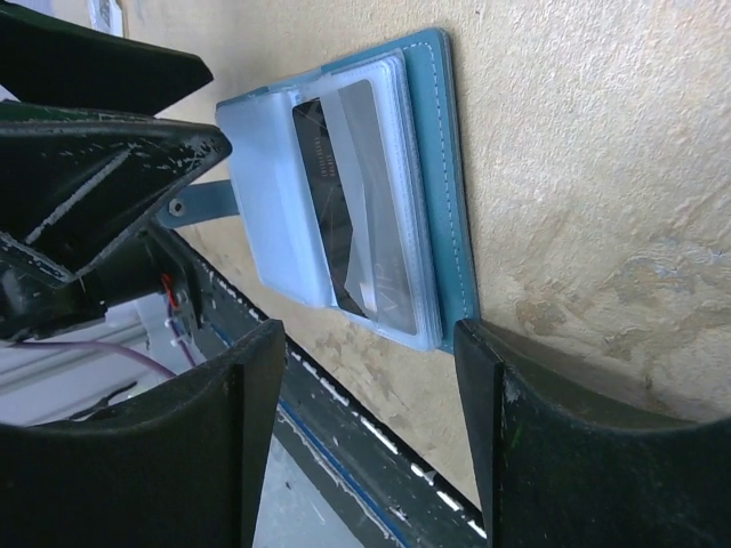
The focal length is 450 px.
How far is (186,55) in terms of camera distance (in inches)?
8.14

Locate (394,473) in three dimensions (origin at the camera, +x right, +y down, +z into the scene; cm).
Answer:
(1.1, 9.9, 22.9)

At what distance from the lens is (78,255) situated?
0.172m

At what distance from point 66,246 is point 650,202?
19.1 centimetres

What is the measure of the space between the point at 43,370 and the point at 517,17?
93.5 centimetres

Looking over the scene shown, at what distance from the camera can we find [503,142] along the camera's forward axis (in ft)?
0.391

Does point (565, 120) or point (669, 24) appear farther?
point (565, 120)

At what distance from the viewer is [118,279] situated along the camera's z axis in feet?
1.403

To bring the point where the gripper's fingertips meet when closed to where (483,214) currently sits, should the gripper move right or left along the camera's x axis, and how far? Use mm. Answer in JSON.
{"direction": "right", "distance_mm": 34}

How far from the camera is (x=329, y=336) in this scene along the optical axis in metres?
0.242

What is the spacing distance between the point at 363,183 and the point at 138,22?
0.877 ft

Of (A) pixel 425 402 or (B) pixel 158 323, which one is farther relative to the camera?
(B) pixel 158 323

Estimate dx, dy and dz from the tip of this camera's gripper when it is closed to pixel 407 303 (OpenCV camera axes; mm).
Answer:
(13, -8, 7)

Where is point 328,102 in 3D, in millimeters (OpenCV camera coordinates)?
(-15, -61, 154)

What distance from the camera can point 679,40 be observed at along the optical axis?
0.083 m

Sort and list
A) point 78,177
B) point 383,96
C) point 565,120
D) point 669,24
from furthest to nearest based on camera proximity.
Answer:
point 78,177 > point 383,96 > point 565,120 > point 669,24

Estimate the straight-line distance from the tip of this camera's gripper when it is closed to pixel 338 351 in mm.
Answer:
94

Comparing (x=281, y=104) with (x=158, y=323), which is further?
(x=158, y=323)

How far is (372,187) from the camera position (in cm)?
15.0

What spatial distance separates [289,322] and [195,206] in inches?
3.53

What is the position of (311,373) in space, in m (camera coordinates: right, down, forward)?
(-0.037, 0.057, 0.271)

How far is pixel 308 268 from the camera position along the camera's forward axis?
201 millimetres

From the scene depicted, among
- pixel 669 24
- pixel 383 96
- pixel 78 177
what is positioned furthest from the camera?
pixel 78 177

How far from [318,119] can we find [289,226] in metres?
0.056

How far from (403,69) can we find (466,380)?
0.092 m

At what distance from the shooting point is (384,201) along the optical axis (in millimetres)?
148

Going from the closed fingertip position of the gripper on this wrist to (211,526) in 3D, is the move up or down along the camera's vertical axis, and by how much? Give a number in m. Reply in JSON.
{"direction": "down", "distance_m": 0.030}
